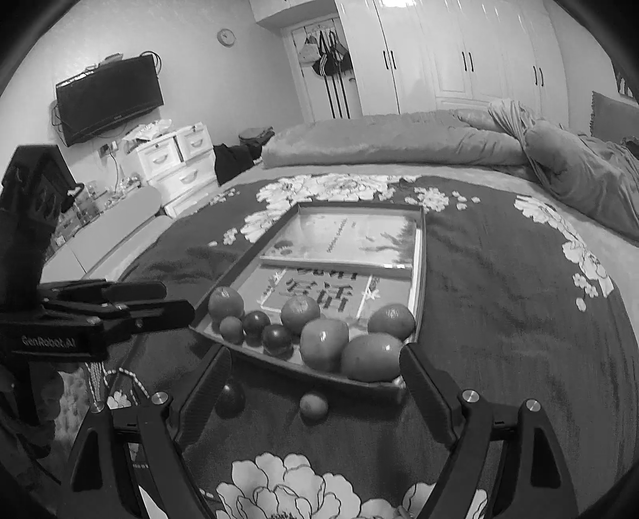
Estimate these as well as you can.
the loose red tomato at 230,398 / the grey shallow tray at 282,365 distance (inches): 2.3
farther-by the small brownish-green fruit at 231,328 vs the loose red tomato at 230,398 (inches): 1.8
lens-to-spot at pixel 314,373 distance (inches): 6.7
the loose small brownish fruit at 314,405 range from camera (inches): 6.7
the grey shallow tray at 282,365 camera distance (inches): 7.1
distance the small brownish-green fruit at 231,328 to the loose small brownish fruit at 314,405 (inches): 4.4
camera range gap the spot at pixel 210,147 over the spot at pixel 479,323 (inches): 46.8
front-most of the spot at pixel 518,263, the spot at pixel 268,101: spot at pixel 518,263
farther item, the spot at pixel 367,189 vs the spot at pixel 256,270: spot at pixel 367,189
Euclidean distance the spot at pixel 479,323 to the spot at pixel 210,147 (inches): 69.1
